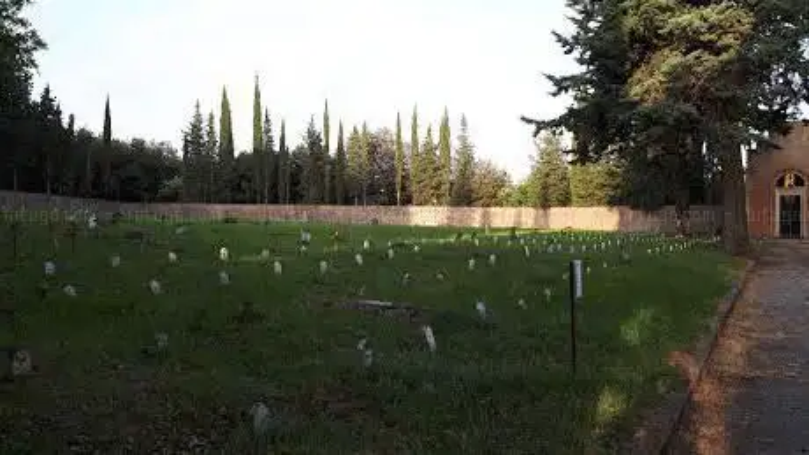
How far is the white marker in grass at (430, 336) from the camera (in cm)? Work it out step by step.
Edge pixels: (426, 325), (433, 351)
Actual size ≈ 29.6 cm
Apparent size = √((433 - 426)² + (351 - 325)²) = 27 px
Focal length ≈ 880 px
Depth = focal length · actual size / apparent size = 880 · 29.6 / 27 = 964.7 cm
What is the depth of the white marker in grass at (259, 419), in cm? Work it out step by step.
Edge pixels: (257, 402), (263, 432)
Actual size ≈ 21.8 cm
Apparent size = √((263 - 257)² + (432 - 402)²) = 31 px
Depth = focal length · actual size / apparent size = 880 · 21.8 / 31 = 618.8 cm
